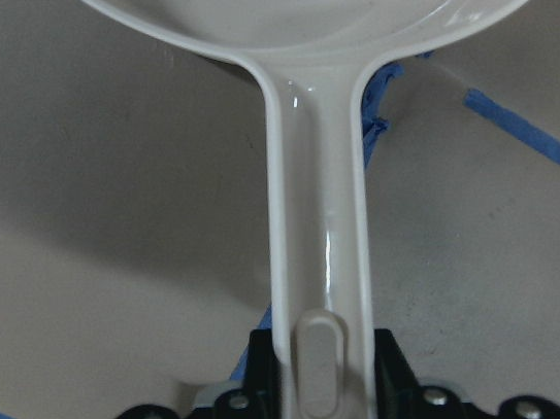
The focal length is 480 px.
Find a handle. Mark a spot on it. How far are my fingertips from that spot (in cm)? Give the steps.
Where the fingertips would meet: at (320, 362), depth ≈ 16.0 cm
Handle: at (318, 224), depth ≈ 15.1 cm
Forward = object depth − fingertip depth = 15.1 − 16.0 = -0.9 cm
Right of the fingertips ≈ -0.1 cm
Down from the fingertips ≈ -4.7 cm
Straight-line distance = √(forward² + right² + down²) = √((-0.9)² + (-0.1)² + (-4.7)²) = 4.8 cm
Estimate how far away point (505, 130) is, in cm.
23.5
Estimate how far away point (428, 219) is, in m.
0.236
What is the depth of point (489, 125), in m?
0.234
